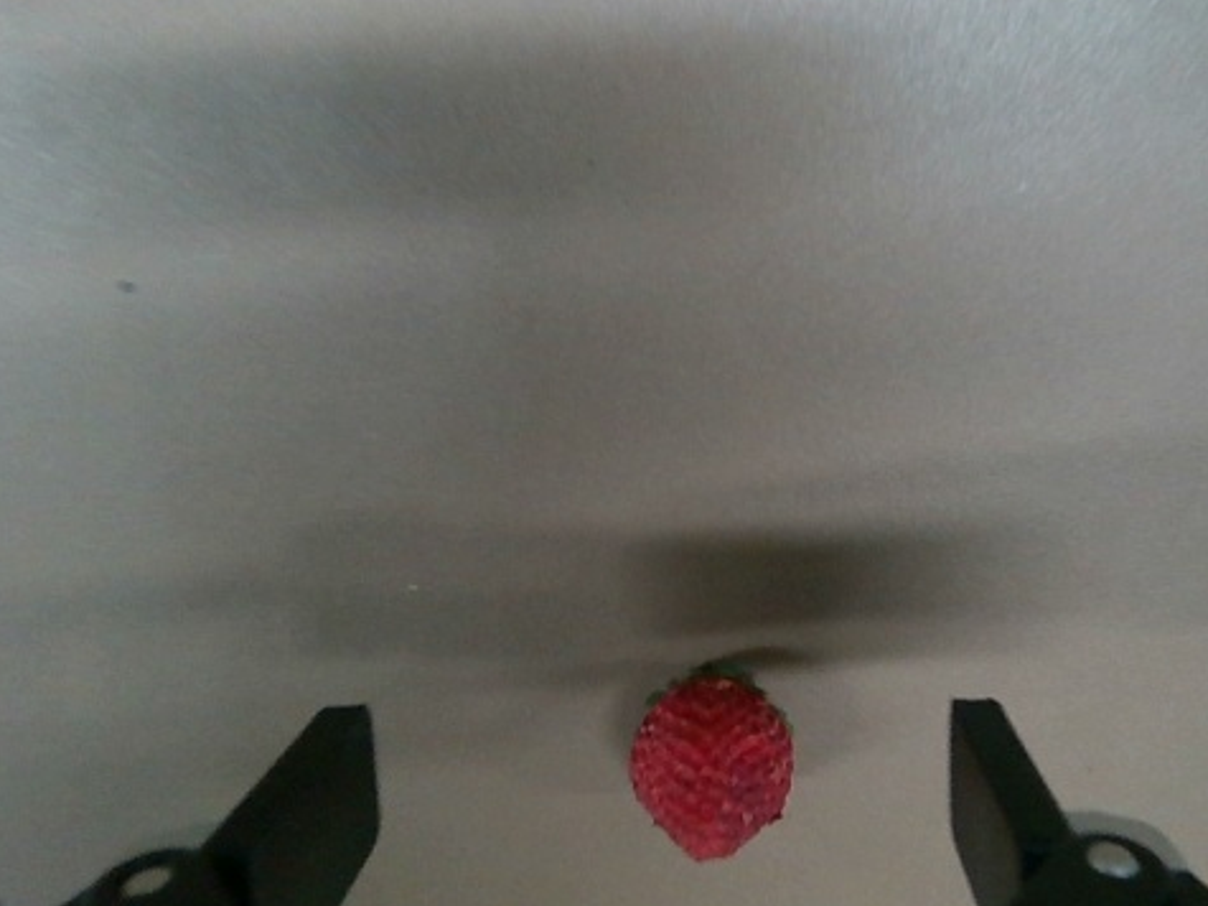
Planning a pinch grasp: is the strawberry narrower than the 60 millimetres finger gap? Reply YES or NO.
Answer:
YES.
